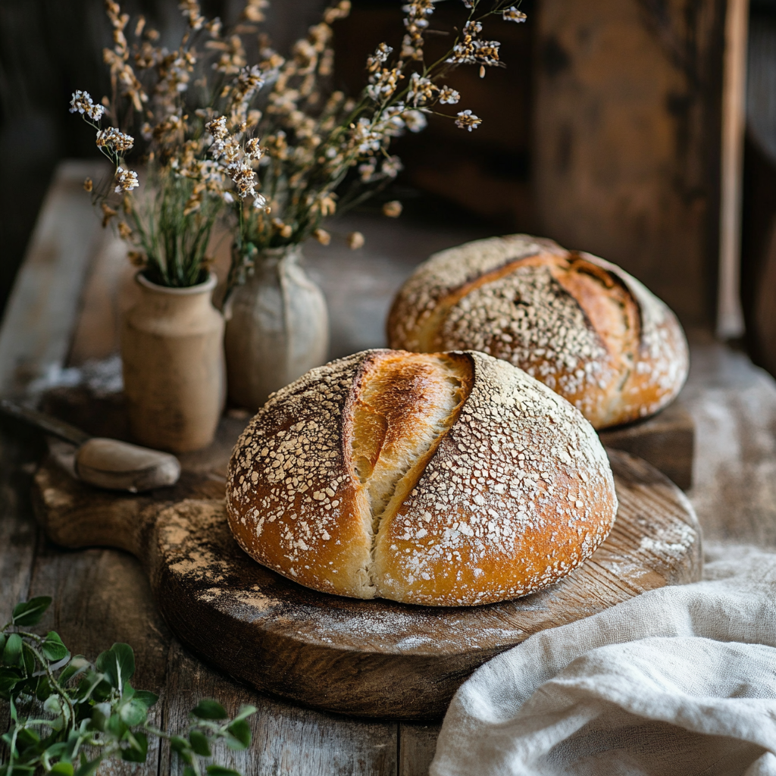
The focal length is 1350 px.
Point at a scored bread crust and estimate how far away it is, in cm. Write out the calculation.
Location: (441, 499)
Edge pixels: (229, 480), (611, 486)
Size in the image = sqrt((611 - 229)**2 + (486 - 480)**2) = 382 px
Physical size ~ 21.6 cm
Depth = focal length * physical size / size in the image = 1350 * 21.6 / 382 = 76.3 cm
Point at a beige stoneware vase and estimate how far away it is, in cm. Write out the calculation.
Location: (173, 365)
Edge pixels: (172, 288), (175, 451)
Size in the image = sqrt((175 - 172)**2 + (451 - 288)**2) = 163 px
Physical size ~ 10.9 cm
Depth = focal length * physical size / size in the image = 1350 * 10.9 / 163 = 90.3 cm
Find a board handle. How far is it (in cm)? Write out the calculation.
Location: (90, 513)
Edge pixels: (32, 492), (148, 533)
Size in the image = sqrt((148 - 32)**2 + (533 - 492)**2) = 123 px
Physical size ~ 7.9 cm
Depth = focal length * physical size / size in the image = 1350 * 7.9 / 123 = 86.7 cm
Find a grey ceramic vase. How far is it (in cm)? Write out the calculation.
Location: (273, 327)
Edge pixels: (251, 410), (295, 245)
Size in the image = sqrt((295 - 251)**2 + (410 - 245)**2) = 171 px
Physical size ~ 12.1 cm
Depth = focal length * physical size / size in the image = 1350 * 12.1 / 171 = 95.5 cm
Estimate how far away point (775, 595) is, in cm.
77.8
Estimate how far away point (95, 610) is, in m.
0.832
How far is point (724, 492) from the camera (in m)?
0.990
